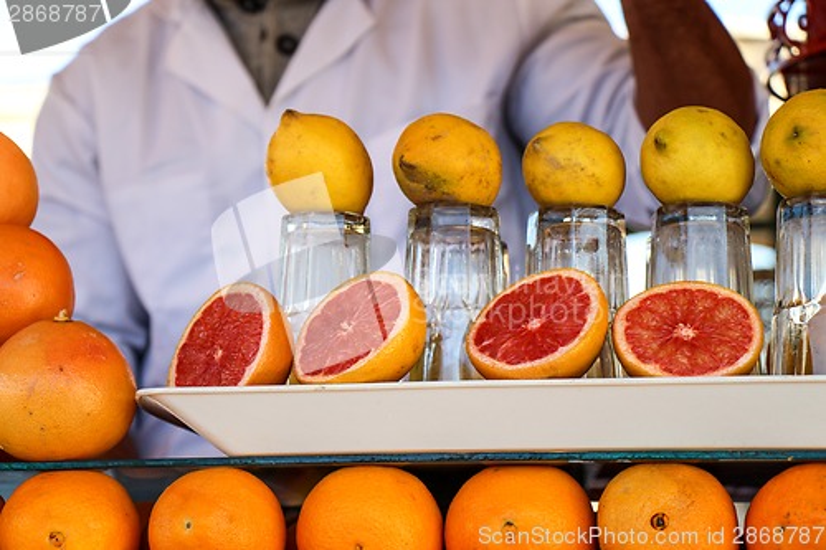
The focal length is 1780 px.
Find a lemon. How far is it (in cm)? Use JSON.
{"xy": [697, 157], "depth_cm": 113.7}
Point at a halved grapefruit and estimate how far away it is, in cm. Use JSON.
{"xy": [688, 331], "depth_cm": 105.9}
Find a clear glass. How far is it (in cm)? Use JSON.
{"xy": [453, 279], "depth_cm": 118.1}
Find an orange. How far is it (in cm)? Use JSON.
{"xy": [369, 512], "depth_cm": 101.5}
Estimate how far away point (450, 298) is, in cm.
117.8
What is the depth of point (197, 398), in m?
1.04
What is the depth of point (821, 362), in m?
1.07
